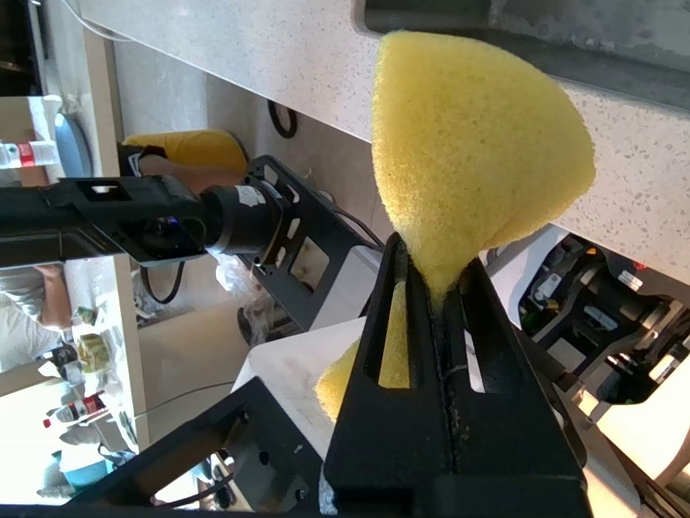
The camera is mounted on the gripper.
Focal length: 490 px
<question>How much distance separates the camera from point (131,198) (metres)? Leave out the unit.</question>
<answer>0.512</answer>
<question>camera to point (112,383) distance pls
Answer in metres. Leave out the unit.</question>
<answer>1.681</answer>
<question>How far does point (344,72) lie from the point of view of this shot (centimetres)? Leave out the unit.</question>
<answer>50.8</answer>
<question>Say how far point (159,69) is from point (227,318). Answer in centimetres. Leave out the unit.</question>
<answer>164.7</answer>
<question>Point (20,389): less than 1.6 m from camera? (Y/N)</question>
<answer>N</answer>
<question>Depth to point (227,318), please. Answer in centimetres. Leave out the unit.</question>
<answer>231.1</answer>
